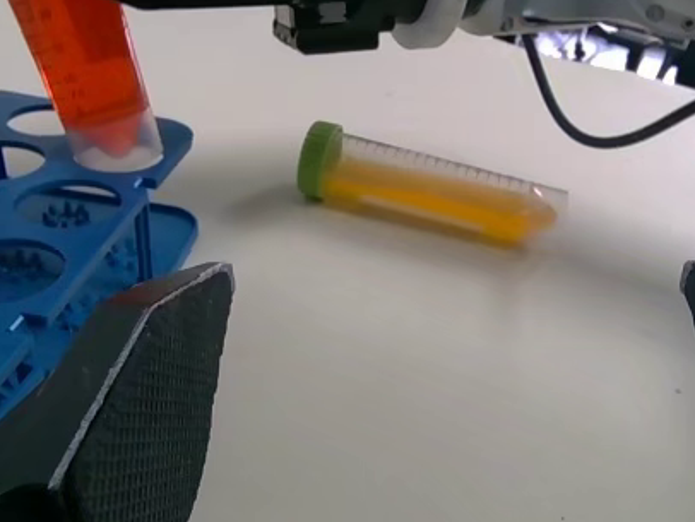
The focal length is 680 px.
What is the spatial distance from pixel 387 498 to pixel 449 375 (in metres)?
0.053

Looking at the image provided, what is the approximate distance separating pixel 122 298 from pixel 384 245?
7.96 inches

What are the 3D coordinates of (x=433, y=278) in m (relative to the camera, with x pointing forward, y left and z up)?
(0.264, -0.034, -0.007)

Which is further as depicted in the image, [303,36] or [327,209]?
[327,209]

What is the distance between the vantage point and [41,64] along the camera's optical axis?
0.207 m

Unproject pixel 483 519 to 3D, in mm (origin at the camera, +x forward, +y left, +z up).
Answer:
(176, -35, -68)

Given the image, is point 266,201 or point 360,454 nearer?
point 360,454

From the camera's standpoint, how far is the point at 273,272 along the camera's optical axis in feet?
0.840

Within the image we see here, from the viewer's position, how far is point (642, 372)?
0.750 feet

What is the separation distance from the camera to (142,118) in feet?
0.720

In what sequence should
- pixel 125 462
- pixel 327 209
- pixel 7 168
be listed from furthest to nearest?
pixel 327 209, pixel 7 168, pixel 125 462

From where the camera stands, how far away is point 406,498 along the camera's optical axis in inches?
7.03

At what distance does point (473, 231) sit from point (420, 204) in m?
0.026

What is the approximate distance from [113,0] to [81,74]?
2.4cm

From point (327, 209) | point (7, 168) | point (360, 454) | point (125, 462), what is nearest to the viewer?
point (125, 462)

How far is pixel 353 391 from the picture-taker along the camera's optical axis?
0.687 feet

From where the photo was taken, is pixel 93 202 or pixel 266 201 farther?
pixel 266 201

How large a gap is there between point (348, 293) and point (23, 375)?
11.8 cm

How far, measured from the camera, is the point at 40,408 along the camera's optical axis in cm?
6.5

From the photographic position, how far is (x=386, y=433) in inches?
7.74

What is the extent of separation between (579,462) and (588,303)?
0.083 metres

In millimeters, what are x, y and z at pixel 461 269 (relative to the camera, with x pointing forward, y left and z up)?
(271, -46, -4)

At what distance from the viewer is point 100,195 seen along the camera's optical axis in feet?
0.710
